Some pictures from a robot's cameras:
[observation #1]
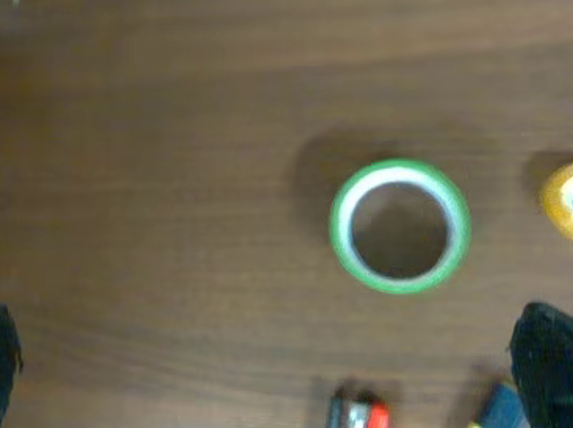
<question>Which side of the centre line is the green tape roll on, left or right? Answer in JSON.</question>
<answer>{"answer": "right"}</answer>
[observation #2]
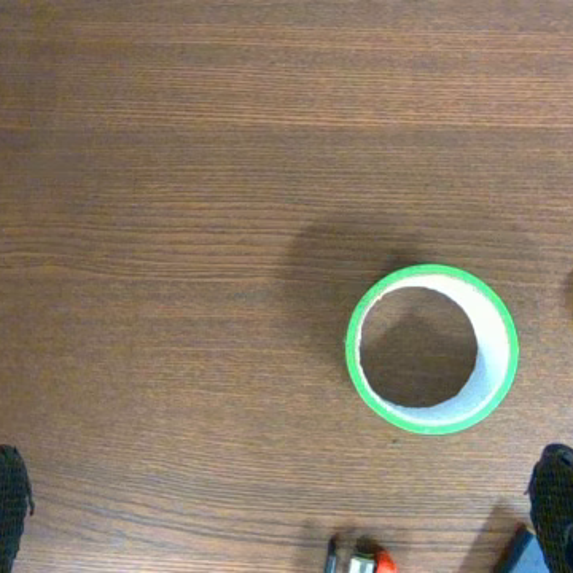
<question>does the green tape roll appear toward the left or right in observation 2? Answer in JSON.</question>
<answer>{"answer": "right"}</answer>
